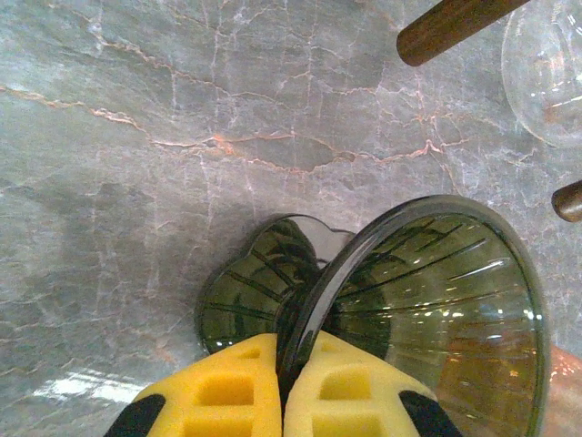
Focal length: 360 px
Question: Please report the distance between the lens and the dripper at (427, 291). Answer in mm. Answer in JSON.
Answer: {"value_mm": 131}

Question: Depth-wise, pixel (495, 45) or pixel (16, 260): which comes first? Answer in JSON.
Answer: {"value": "pixel (16, 260)"}

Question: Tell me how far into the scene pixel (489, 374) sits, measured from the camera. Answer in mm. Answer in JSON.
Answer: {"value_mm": 125}

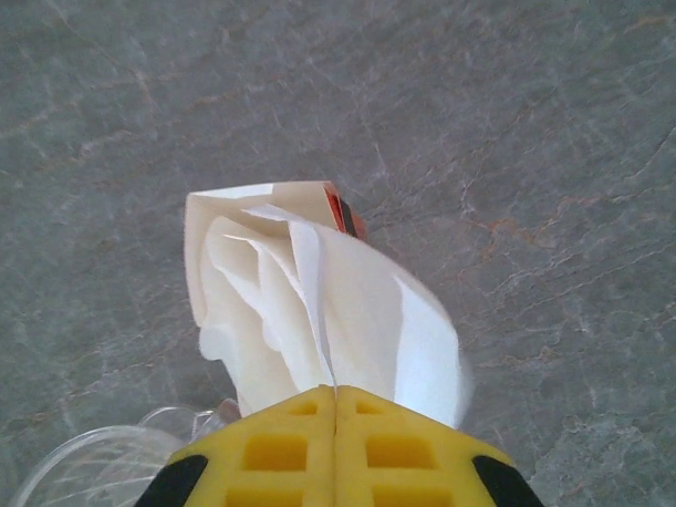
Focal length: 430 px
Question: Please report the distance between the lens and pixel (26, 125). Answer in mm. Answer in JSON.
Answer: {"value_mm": 303}

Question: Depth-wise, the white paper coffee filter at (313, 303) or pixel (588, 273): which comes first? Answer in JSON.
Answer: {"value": "white paper coffee filter at (313, 303)"}

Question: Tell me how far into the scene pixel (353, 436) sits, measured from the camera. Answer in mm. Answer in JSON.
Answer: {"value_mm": 69}

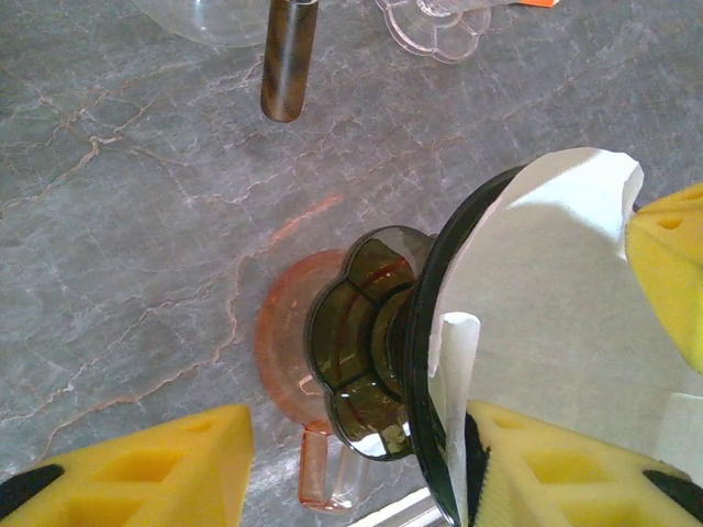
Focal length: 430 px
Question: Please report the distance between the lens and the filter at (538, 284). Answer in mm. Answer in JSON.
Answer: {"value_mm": 135}

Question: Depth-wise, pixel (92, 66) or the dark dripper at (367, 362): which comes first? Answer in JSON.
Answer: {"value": "dark dripper at (367, 362)"}

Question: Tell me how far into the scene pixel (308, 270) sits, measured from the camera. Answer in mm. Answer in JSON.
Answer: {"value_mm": 256}

